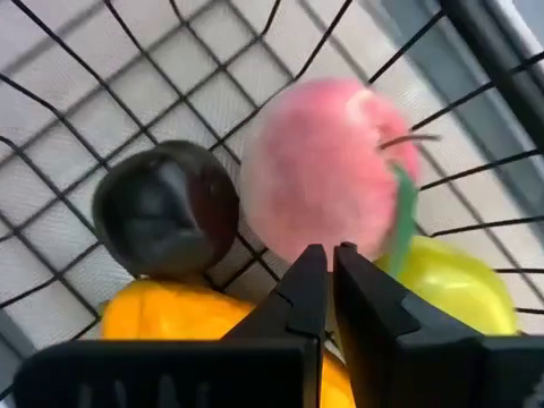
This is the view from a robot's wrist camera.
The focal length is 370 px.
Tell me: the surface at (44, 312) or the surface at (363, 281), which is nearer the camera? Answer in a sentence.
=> Between the surface at (44, 312) and the surface at (363, 281), the one that comes first in depth is the surface at (363, 281).
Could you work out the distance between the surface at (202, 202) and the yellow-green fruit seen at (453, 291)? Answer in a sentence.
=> From the surface at (202, 202) to the yellow-green fruit seen at (453, 291) it is 101 millimeters.
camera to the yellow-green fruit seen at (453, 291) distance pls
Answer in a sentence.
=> The yellow-green fruit seen at (453, 291) appears at a camera distance of 132 millimeters.
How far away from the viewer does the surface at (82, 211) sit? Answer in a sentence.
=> From the lens, the surface at (82, 211) is about 186 millimeters away.
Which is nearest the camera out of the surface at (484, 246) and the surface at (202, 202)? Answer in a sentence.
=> Depth-wise, of the surface at (484, 246) and the surface at (202, 202), the nearer is the surface at (202, 202).
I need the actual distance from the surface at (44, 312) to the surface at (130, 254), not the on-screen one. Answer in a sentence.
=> The surface at (130, 254) lies at a distance from the surface at (44, 312) of about 72 millimeters.
